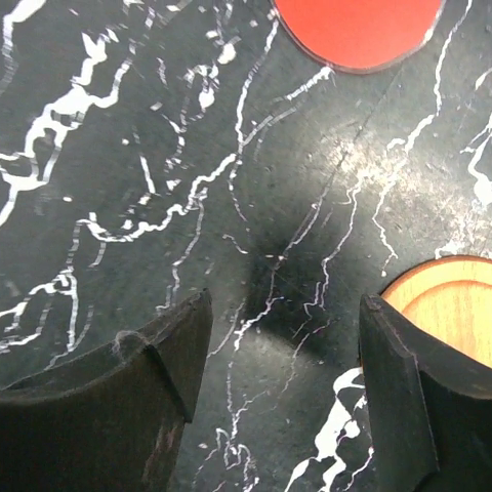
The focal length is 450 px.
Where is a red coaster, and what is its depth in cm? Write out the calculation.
Location: (357, 35)
Opposite edges: (293, 36), (429, 36)
Span in the image = 429 - 293 = 136 px
Physical span ~ 5.9 cm
Depth = focal length * physical span / span in the image = 450 * 5.9 / 136 = 19.5 cm
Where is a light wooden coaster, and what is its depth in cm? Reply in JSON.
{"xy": [465, 297], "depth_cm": 19.7}
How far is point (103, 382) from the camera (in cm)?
7.4
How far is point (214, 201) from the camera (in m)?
0.206
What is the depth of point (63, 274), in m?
0.215
